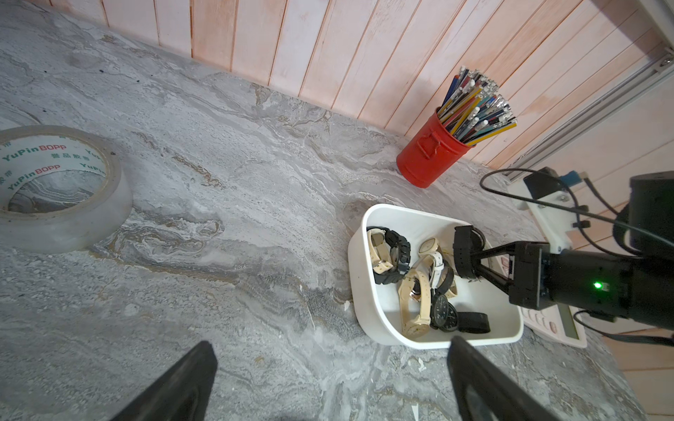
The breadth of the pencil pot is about 11.0 centimetres.
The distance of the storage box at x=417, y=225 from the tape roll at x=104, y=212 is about 35.8 centimetres.
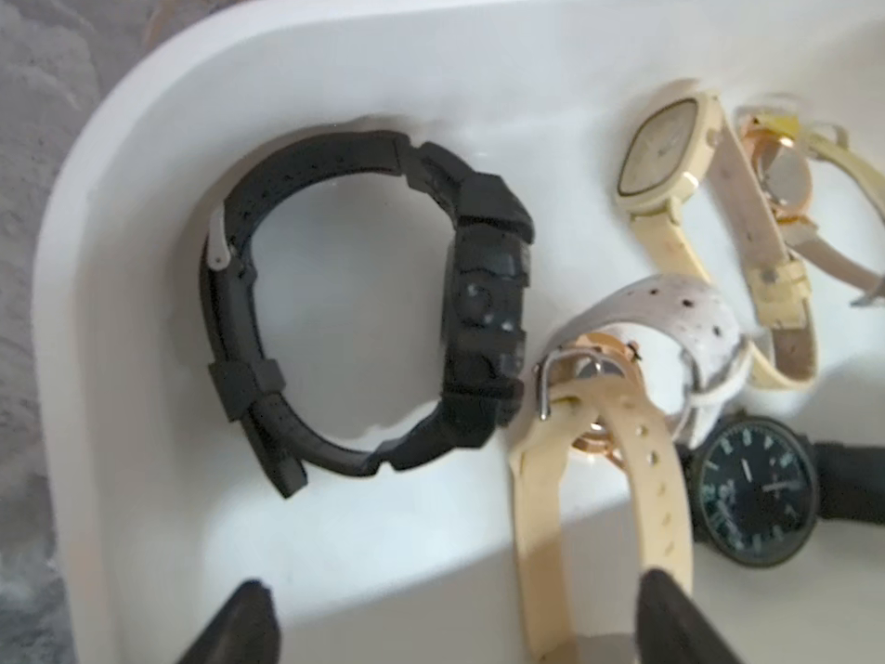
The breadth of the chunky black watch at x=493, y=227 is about 7.1 centimetres.
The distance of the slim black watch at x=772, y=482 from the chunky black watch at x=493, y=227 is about 11.8 centimetres.
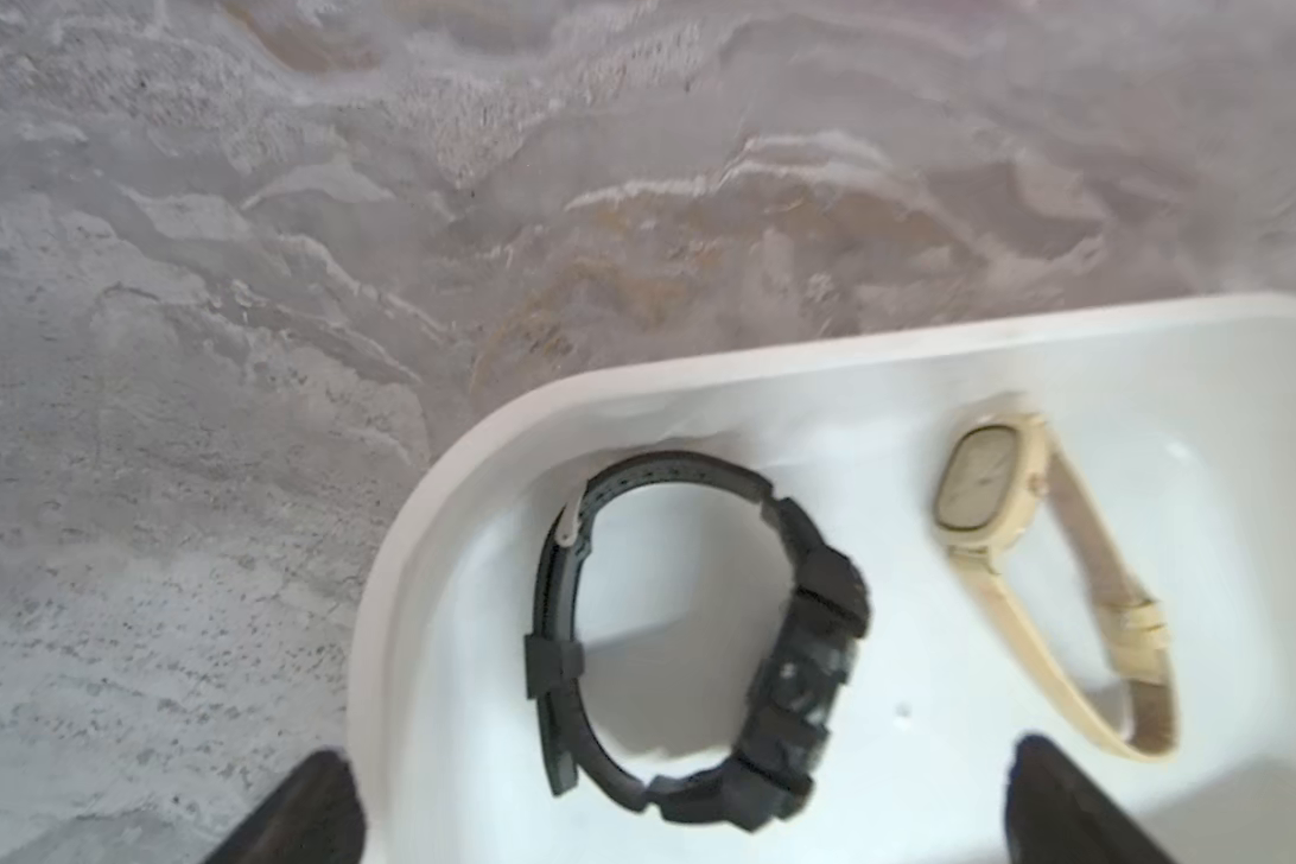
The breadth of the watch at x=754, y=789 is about 6.9 centimetres.
